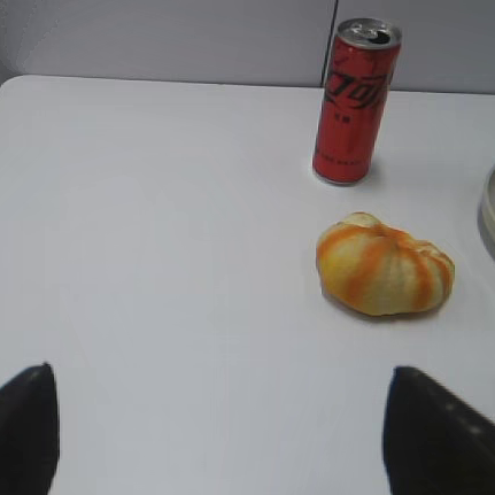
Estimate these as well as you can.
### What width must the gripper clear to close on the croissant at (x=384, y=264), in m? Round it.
0.10 m

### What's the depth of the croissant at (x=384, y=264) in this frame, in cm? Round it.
40 cm

